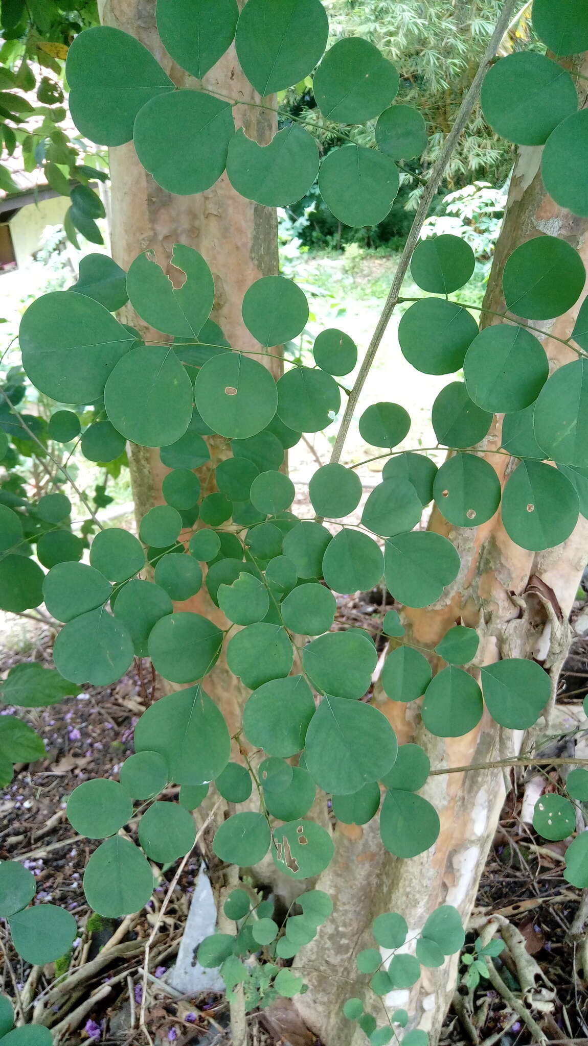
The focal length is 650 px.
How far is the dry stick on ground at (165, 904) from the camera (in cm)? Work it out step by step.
Opposite edges: (218, 800), (150, 1045)
Real span ≈ 34.4 cm
Apparent span = sqrt((218 - 150)^2 + (1045 - 800)^2) = 254 px
Distance from the camera = focal length * real span / apparent span = 650 * 34.4 / 254 = 88.0 cm
